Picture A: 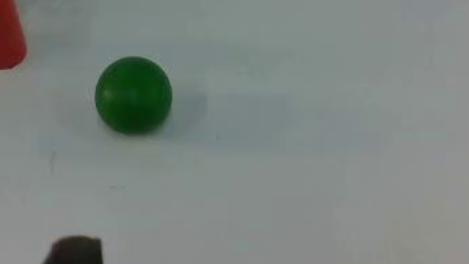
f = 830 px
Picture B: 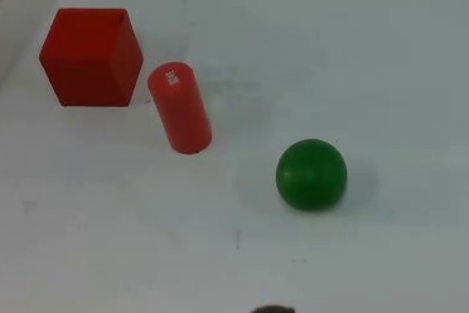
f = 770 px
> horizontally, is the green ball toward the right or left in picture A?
left
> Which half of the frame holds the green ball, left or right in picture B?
right
